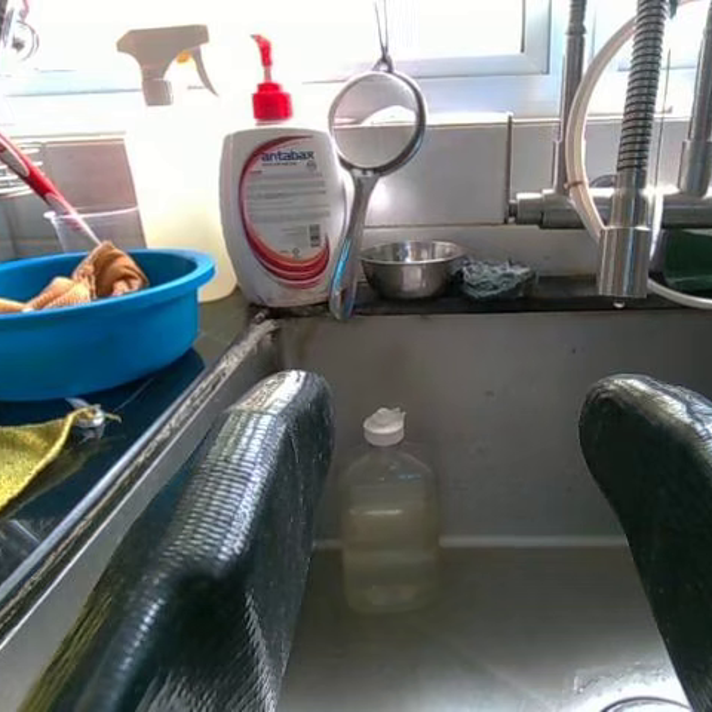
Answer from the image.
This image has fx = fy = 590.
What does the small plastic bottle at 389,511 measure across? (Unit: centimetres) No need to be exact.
My estimate is 8 cm.
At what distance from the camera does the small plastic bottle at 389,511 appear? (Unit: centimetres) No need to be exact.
Estimated at 46 cm.
